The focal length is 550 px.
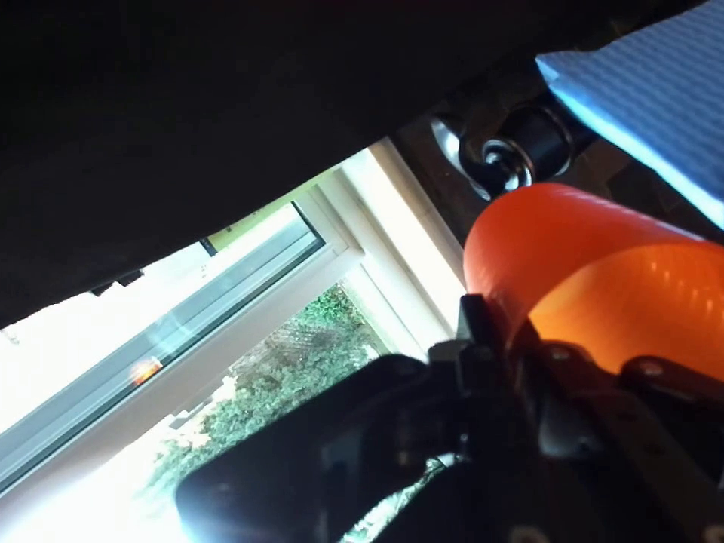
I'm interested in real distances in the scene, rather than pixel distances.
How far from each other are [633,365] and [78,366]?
475 millimetres

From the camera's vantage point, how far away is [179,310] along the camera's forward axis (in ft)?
1.69

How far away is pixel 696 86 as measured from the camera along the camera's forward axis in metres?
0.25

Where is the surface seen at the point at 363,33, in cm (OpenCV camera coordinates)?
(0.1, -16.9, 39.4)

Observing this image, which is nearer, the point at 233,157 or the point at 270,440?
the point at 270,440

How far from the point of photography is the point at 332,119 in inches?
15.54

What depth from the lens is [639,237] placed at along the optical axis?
0.14 m

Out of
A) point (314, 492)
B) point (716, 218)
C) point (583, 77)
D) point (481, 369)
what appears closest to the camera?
point (314, 492)

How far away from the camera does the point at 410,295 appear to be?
551 mm

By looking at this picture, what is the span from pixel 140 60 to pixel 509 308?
303 millimetres

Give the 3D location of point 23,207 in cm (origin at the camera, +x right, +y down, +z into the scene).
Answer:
(-20.2, -3.8, 34.1)

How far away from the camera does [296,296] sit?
535 millimetres

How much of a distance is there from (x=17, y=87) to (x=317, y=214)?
10.48 inches

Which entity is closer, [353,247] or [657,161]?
[657,161]

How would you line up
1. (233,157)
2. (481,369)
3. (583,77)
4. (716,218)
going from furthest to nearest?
1. (233,157)
2. (583,77)
3. (716,218)
4. (481,369)

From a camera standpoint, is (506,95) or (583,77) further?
(506,95)

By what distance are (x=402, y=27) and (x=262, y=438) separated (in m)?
0.37

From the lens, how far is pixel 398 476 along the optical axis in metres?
0.12

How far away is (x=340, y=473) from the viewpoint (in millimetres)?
101

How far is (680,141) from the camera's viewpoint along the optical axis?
23.5cm

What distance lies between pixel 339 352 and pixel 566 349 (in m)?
0.53

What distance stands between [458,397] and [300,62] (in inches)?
12.79

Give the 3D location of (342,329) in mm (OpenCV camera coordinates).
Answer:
(-22, 68, 646)
